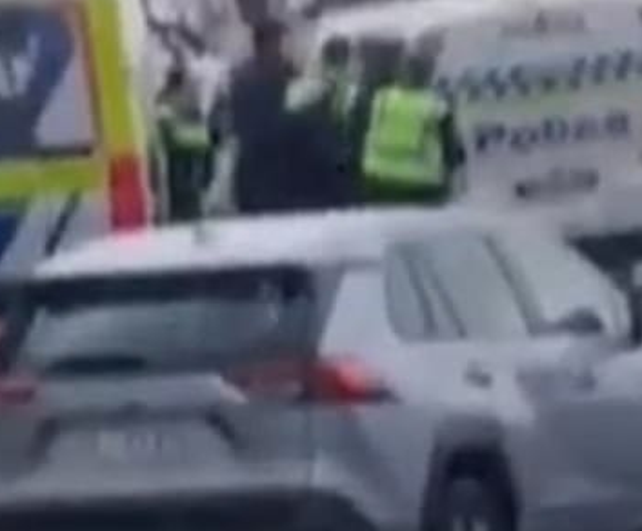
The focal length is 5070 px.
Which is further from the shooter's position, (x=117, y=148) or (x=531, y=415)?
(x=117, y=148)

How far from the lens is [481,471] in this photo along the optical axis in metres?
17.2

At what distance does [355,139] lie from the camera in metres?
26.9

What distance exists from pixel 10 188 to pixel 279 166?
2.48 metres

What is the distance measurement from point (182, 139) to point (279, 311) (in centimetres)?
1246

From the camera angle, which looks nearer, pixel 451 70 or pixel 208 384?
pixel 208 384

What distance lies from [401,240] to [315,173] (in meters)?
8.78

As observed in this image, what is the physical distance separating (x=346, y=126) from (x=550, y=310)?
9.12 metres

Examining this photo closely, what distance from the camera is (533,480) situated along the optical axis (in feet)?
57.5

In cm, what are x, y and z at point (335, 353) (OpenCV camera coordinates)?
(5, 29, 1650)

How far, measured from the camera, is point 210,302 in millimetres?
16608

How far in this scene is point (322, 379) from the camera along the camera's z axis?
16373 millimetres

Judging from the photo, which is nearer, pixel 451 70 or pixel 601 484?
pixel 601 484

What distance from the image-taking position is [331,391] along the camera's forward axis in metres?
16.4

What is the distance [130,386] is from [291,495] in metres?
0.64

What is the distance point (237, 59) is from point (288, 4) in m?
20.8

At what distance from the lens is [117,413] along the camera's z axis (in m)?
16.3

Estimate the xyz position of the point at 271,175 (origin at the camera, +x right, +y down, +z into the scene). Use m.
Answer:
(-0.25, -0.46, 26.08)

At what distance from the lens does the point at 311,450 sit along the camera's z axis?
1628cm

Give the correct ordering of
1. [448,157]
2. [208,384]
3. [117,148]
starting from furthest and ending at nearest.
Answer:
[448,157]
[117,148]
[208,384]

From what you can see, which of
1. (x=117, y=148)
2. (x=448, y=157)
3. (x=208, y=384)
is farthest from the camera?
(x=448, y=157)

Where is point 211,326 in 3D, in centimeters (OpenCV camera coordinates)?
(-36, 20, 1653)

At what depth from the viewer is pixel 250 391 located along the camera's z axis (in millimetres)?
16278
